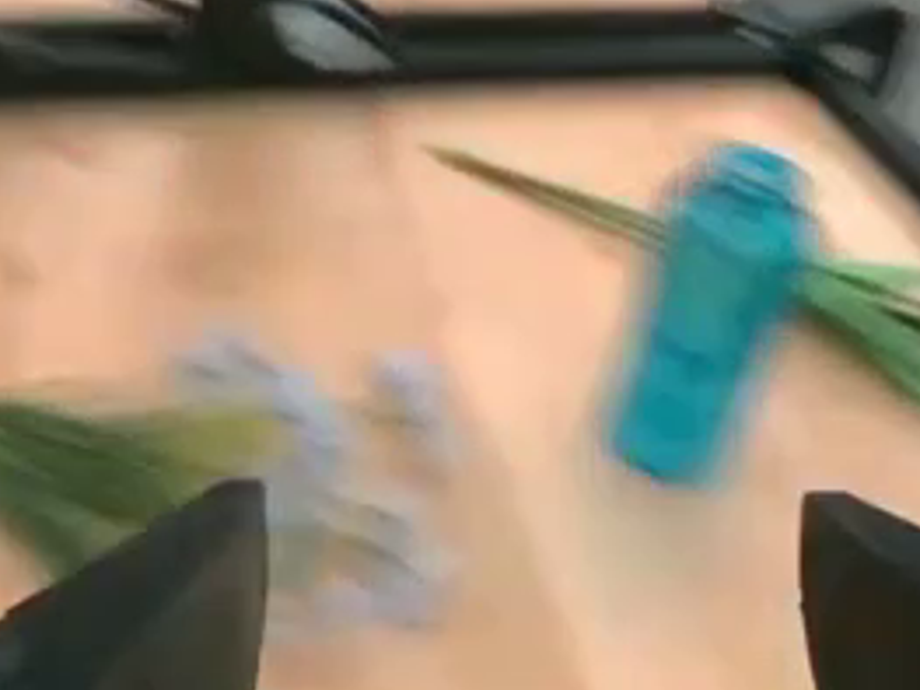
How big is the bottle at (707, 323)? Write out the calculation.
True size ~ 13.7 cm
Edges: (656, 478), (765, 152)
Size in pixels = sqrt((765 - 656)**2 + (478 - 152)**2) = 344 px
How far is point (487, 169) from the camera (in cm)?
61.8
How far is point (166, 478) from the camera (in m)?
0.413
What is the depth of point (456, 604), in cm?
40.2
